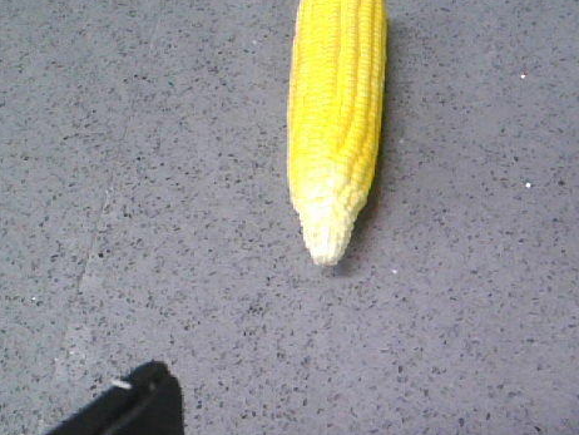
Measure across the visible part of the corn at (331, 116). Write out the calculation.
Actual size ~ 4.7 cm
Opposite edges: (287, 113), (380, 120)
Apparent size = sqrt((380 - 287)**2 + (120 - 113)**2) = 93 px
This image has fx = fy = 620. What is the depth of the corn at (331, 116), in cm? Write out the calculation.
Distance = focal length * actual size / apparent size = 620 * 4.7 / 93 = 31.3 cm
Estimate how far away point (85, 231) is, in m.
0.31
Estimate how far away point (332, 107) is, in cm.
29.6
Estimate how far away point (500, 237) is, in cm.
30.6
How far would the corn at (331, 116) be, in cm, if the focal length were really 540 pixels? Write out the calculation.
Distance = focal length * actual size / apparent size = 540 * 4.7 / 93 = 27.3 cm
